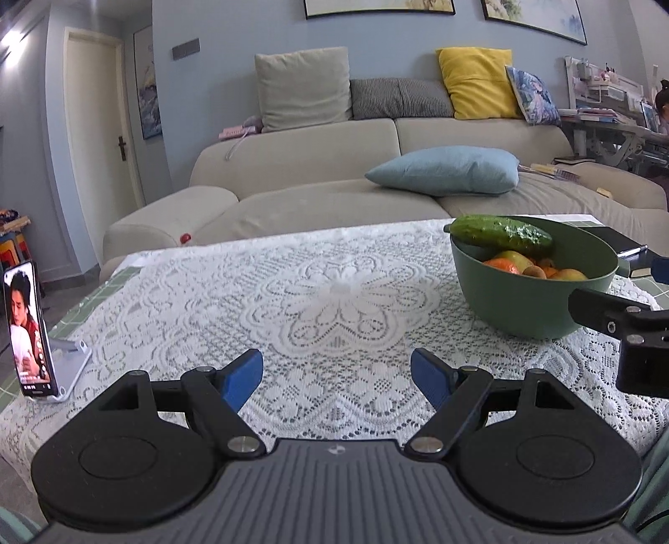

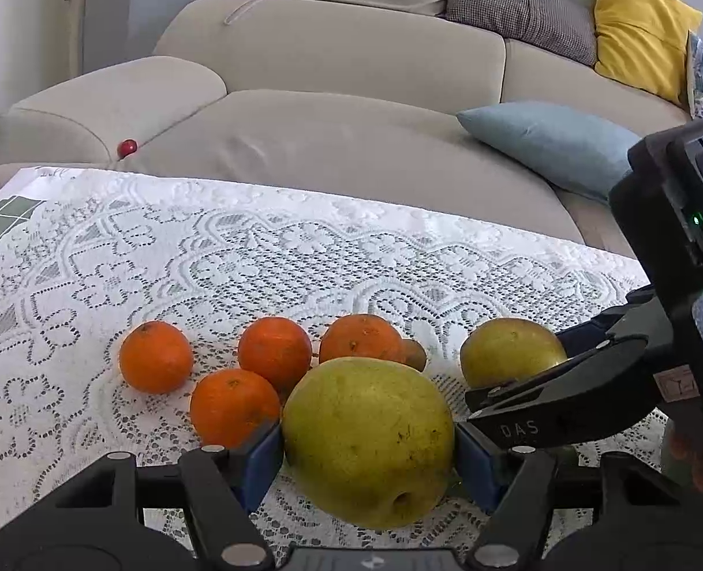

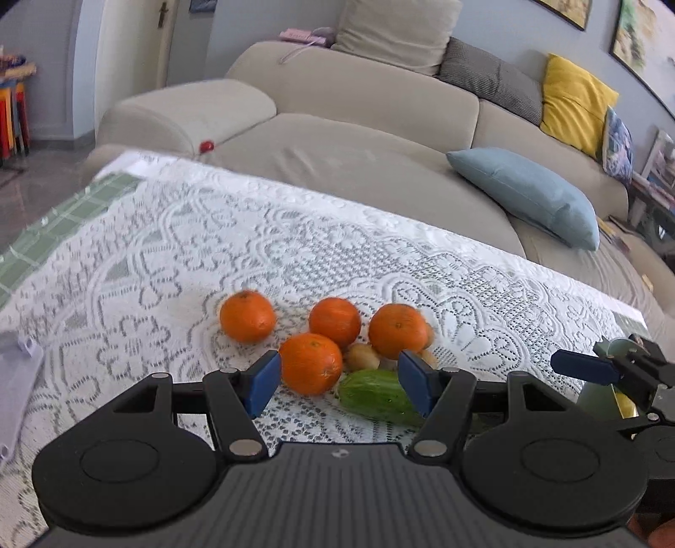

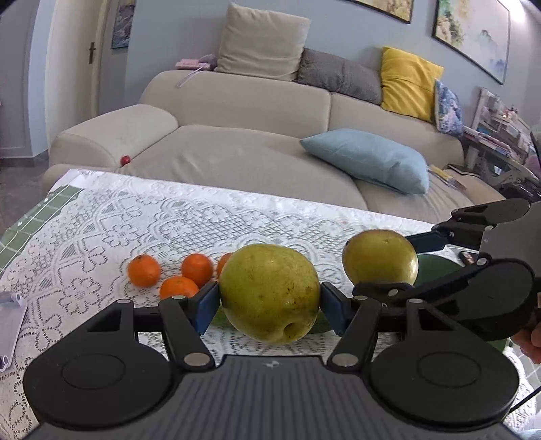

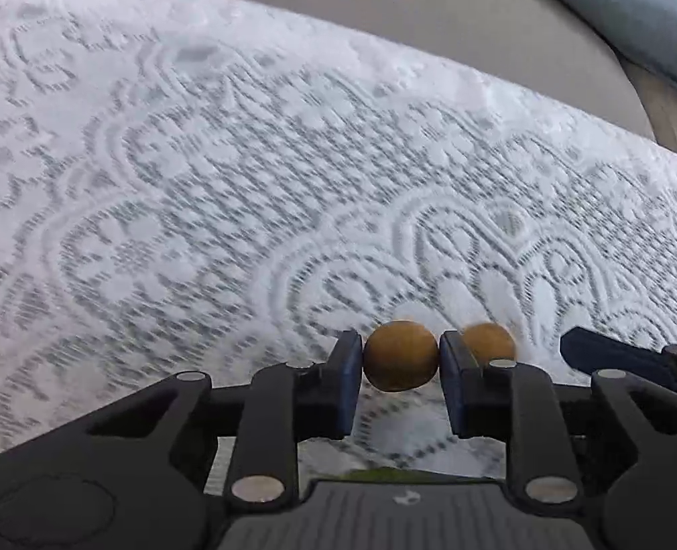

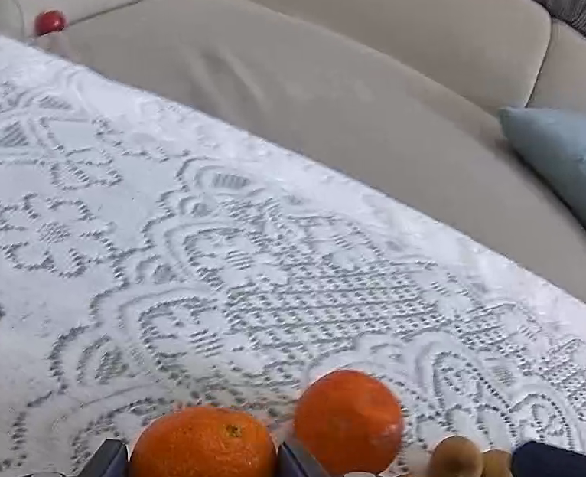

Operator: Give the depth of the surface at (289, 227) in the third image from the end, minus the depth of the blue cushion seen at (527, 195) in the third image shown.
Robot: -16.2 centimeters
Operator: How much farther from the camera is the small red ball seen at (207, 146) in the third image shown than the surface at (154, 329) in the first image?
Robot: 23.3 centimeters
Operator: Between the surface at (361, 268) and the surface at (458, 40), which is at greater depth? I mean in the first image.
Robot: the surface at (458, 40)
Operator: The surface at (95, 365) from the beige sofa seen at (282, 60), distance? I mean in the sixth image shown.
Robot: 52.9 centimeters
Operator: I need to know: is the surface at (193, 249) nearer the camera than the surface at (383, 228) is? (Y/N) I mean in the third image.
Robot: Y
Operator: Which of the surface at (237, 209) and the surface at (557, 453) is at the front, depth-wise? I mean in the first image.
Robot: the surface at (557, 453)
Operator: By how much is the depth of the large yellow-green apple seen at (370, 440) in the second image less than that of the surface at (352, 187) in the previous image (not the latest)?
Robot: 13.0 centimeters
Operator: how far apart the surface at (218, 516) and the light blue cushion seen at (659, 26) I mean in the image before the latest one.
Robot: 69.7 centimeters
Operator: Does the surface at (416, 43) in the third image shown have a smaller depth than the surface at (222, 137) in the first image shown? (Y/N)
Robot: Y
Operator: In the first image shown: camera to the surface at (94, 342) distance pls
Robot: 34.9 centimeters
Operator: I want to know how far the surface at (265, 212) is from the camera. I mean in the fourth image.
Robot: 50.9 centimeters
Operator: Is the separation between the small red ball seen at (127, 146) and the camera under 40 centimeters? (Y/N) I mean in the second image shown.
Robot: N
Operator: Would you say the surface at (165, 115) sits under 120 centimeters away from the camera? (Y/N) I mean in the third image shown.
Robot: Y
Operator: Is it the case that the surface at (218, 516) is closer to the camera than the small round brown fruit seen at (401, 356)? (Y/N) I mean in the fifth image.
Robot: Y
